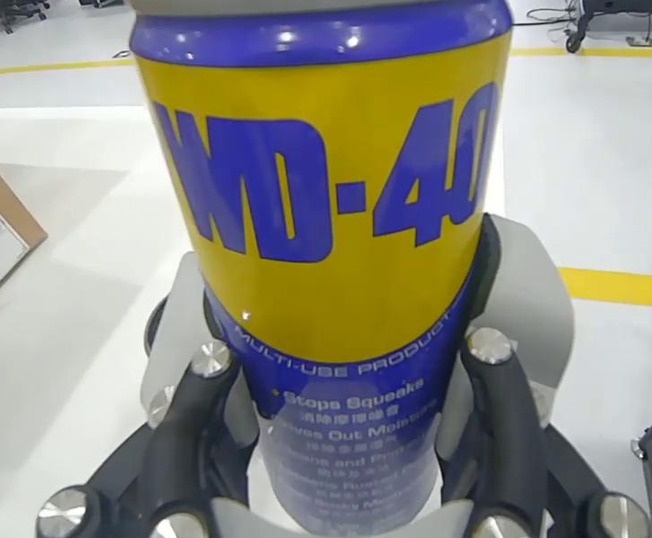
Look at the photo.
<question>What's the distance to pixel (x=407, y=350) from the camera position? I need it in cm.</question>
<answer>Its depth is about 8.4 cm.</answer>
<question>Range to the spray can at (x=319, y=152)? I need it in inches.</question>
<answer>Roughly 2.3 in.</answer>
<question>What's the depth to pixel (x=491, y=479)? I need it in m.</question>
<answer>0.065 m, roughly.</answer>
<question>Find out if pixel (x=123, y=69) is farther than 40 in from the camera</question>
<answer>Yes.</answer>
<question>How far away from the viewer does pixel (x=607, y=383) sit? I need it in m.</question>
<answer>It's 0.770 m away.</answer>
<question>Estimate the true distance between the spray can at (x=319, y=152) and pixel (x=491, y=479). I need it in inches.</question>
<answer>Around 2.2 in.</answer>
